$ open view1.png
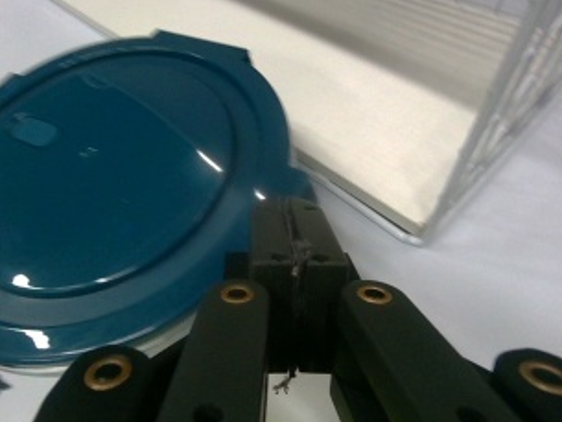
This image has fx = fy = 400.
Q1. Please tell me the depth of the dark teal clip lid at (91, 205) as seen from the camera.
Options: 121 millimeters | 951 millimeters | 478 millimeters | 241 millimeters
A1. 121 millimeters

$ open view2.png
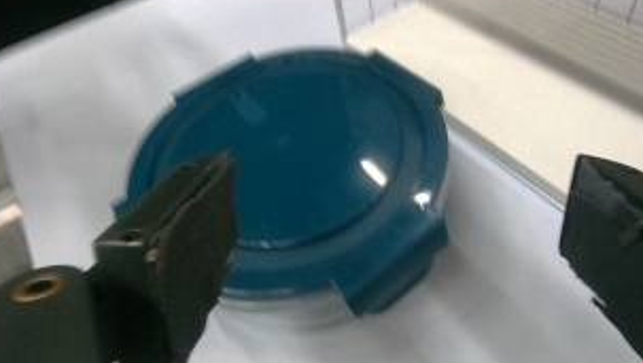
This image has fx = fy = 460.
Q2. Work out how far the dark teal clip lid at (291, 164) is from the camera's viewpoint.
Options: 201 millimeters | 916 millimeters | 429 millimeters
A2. 201 millimeters

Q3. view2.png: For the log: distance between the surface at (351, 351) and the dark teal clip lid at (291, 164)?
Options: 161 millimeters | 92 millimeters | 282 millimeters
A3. 92 millimeters

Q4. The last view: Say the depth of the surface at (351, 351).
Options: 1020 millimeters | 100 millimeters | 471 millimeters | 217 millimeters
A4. 217 millimeters

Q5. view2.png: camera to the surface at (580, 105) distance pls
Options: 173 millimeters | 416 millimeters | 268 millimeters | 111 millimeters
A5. 268 millimeters

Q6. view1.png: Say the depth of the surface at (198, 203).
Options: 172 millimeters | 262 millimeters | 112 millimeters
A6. 112 millimeters

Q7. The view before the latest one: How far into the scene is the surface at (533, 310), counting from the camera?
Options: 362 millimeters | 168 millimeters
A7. 168 millimeters

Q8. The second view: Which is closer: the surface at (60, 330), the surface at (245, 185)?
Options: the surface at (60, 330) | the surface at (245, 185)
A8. the surface at (60, 330)

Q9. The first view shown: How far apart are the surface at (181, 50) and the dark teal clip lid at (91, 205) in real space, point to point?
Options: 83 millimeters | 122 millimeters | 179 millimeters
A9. 83 millimeters

